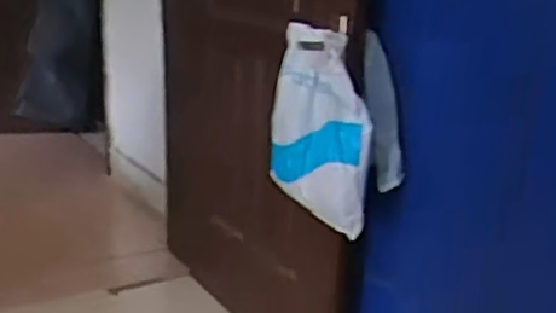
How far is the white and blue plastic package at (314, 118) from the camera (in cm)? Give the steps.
Edges: (330, 30), (312, 215)
True span ≈ 34.9 cm
Apparent span = √((330 − 312)² + (215 − 30)²) = 186 px
Focal length ≈ 770 px
Depth = focal length × true span / apparent span = 770 × 34.9 / 186 = 144.5 cm
